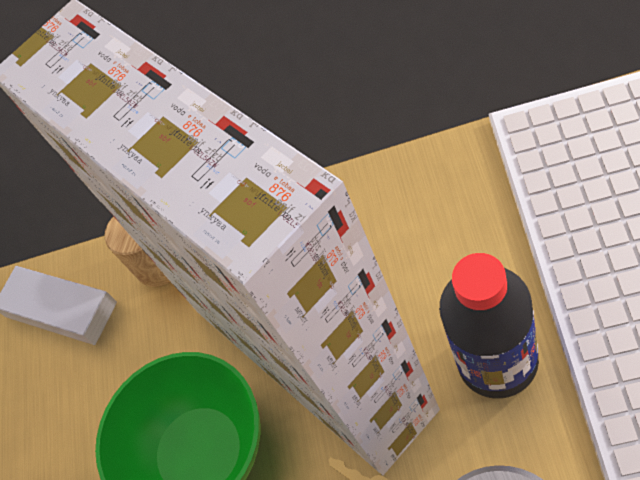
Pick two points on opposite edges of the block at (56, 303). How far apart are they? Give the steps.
Actual size ~ 4.1 cm
Endpoints: (48, 330), (64, 280)
Size in pixels = sqrt((64 - 48)**2 + (330 - 280)**2) = 52 px
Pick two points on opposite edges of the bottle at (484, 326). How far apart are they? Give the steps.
Actual size ~ 5.2 cm
Endpoints: (448, 339), (532, 311)
Size in pixels = sqrt((532 - 448)**2 + (339 - 311)**2) = 89 px
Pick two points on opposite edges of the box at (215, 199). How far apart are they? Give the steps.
Actual size ~ 31.2 cm
Endpoints: (31, 36), (430, 388)
Size in pixels = sqrt((430 - 31)**2 + (388 - 36)**2) = 532 px
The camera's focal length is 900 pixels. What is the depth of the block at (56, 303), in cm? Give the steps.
Distance from the camera = focal length * actual size / size in pixels = 900 * 4.1 / 52 = 71.0 cm
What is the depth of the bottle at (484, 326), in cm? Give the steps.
Distance from the camera = focal length * actual size / size in pixels = 900 * 5.2 / 89 = 52.6 cm
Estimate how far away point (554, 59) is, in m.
1.772
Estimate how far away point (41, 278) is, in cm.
72.4
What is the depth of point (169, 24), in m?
2.093
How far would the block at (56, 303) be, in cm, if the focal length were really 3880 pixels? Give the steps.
Distance from the camera = focal length * actual size / size in pixels = 3880 * 4.1 / 52 = 305.9 cm
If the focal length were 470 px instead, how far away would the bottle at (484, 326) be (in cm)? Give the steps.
Distance from the camera = focal length * actual size / size in pixels = 470 * 5.2 / 89 = 27.5 cm
